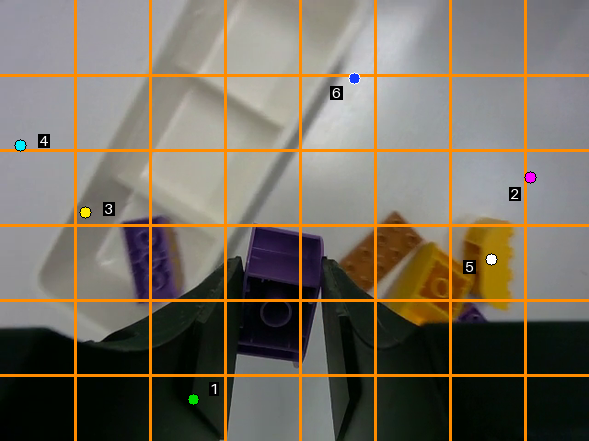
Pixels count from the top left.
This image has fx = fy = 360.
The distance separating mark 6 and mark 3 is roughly 8.3 inches.
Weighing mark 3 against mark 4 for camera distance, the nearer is mark 3.
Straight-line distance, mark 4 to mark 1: 11.9 inches.
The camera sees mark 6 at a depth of 10.5 inches.
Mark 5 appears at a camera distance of 9.8 inches.
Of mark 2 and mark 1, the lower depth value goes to mark 1.
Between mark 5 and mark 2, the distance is 3.0 inches.
